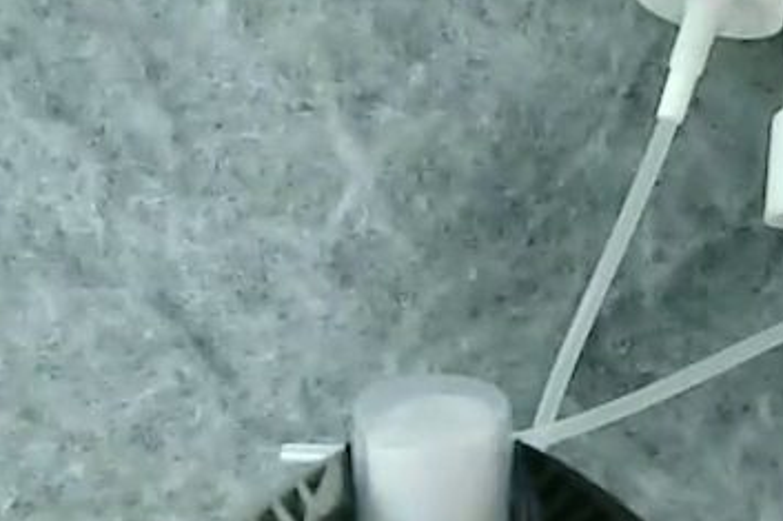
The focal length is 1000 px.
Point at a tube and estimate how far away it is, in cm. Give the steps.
Position in the image: (664, 131)
Endpoints: (539, 423), (670, 120)
Apparent span = sqrt((670 - 539)**2 + (423 - 120)**2) = 330 px
True span ~ 5.4 cm
Distance = focal length * true span / apparent span = 1000 * 5.4 / 330 = 16.4 cm
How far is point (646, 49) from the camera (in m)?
0.163
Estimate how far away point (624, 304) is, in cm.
16.6
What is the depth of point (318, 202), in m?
0.165
